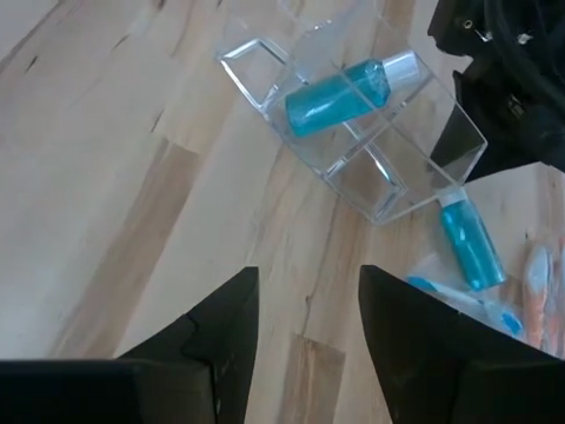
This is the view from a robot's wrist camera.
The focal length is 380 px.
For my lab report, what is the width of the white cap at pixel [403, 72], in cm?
Close to 2.0 cm.
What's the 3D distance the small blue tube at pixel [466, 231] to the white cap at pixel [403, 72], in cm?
roughly 14.6 cm
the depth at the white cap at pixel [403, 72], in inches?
Somewhere near 9.1 in.
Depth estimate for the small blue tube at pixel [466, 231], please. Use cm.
I'd estimate 30.6 cm.
